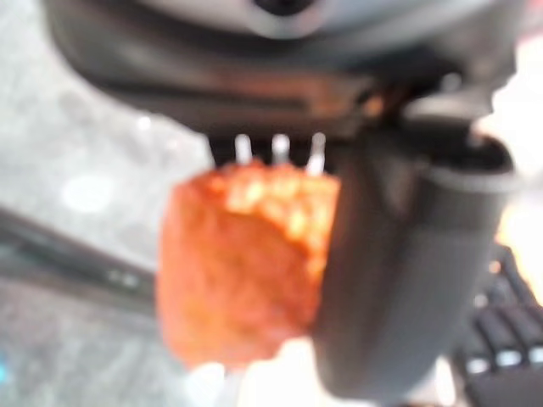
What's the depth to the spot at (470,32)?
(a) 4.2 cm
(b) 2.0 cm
(a)
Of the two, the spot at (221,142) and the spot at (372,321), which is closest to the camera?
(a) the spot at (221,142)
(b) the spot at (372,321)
(b)
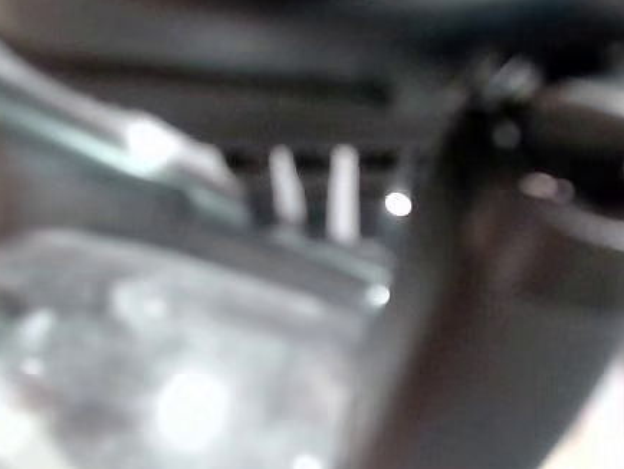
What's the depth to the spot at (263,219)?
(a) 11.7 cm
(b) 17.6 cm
(a)
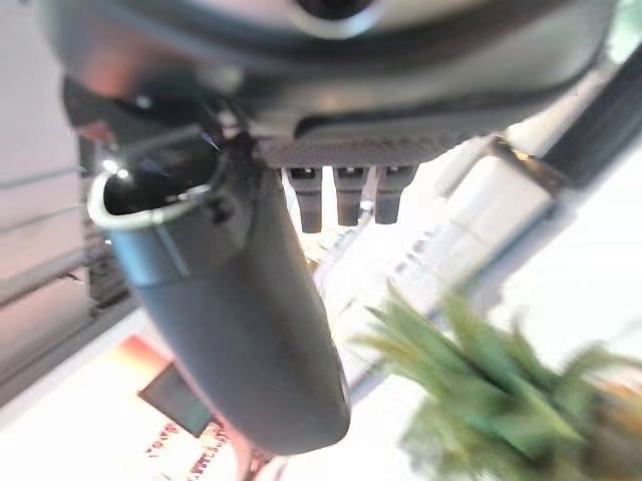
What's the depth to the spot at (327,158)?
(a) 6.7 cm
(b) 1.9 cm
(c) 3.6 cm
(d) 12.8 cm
(a)
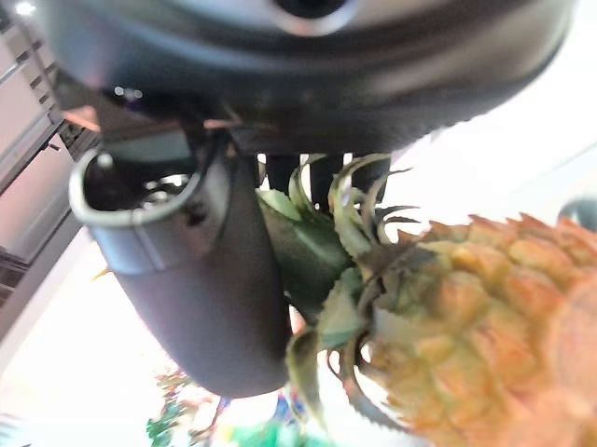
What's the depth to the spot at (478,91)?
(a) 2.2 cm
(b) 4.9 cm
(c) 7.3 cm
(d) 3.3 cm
(b)
